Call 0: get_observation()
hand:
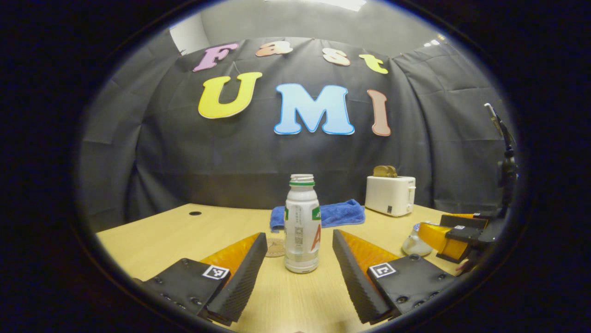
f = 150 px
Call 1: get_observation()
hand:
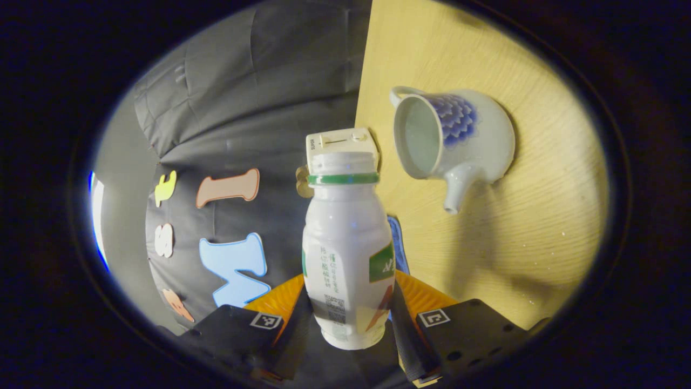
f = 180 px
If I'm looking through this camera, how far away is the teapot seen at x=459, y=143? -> Around 9 cm
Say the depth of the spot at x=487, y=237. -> Around 13 cm
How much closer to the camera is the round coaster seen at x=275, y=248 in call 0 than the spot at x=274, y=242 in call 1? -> 18 cm
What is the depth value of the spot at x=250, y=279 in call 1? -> Around 41 cm
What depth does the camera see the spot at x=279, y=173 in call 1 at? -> Around 56 cm
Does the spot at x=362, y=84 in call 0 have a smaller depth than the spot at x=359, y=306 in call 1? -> No
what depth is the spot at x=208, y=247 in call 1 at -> Around 43 cm
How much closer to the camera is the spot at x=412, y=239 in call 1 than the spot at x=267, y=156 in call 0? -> 28 cm
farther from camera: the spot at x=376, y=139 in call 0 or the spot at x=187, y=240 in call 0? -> The spot at x=376, y=139 in call 0
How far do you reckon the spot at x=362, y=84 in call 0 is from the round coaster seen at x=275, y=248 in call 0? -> Around 92 cm
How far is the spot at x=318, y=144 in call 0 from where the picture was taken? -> Around 61 cm
